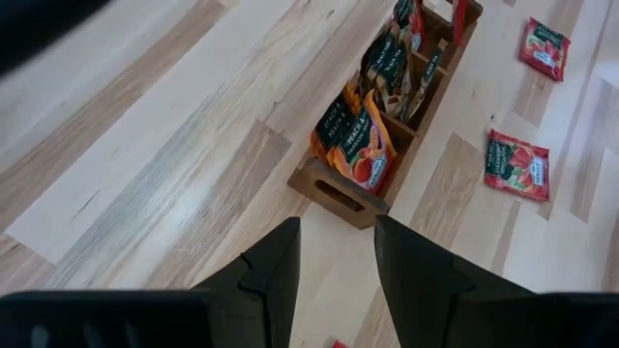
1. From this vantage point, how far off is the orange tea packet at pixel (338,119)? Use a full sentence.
The distance from the camera to the orange tea packet at pixel (338,119) is 236 mm.
